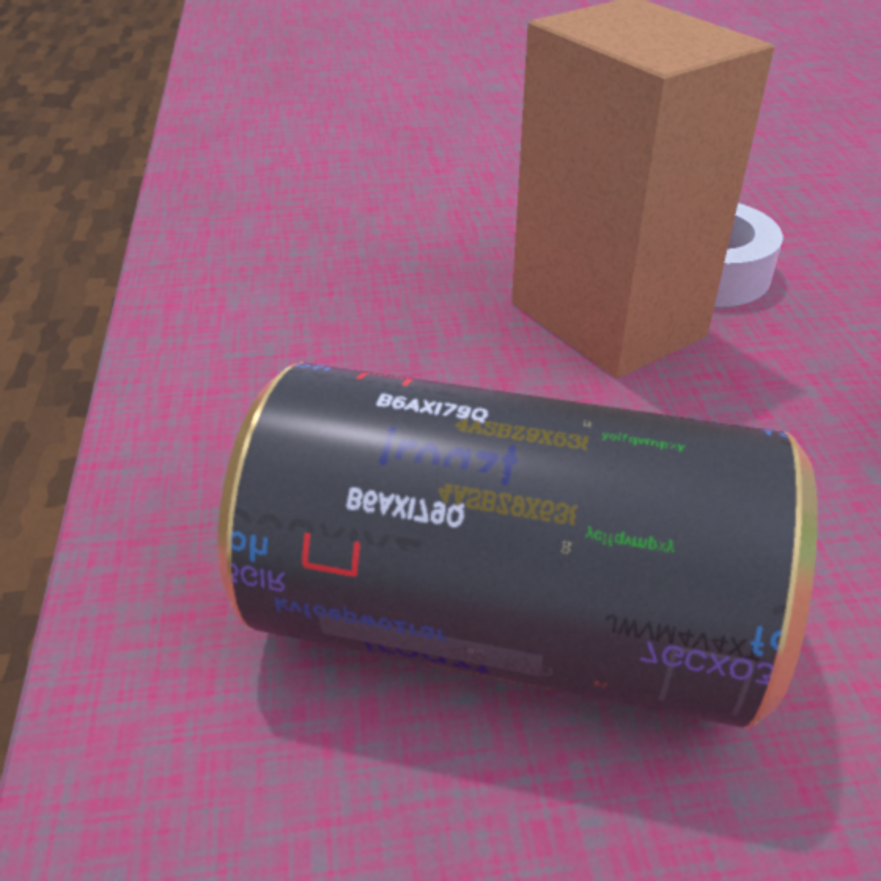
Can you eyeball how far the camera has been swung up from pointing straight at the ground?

approximately 49°

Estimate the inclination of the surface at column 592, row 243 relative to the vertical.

approximately 0°

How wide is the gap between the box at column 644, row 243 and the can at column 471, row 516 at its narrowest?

approximately 8 centimeters

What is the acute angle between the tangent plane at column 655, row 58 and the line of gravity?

approximately 90°

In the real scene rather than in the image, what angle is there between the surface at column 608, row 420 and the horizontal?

approximately 15°

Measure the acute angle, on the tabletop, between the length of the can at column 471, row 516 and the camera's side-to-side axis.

approximately 13°

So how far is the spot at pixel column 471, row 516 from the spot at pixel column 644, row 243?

approximately 13 centimeters

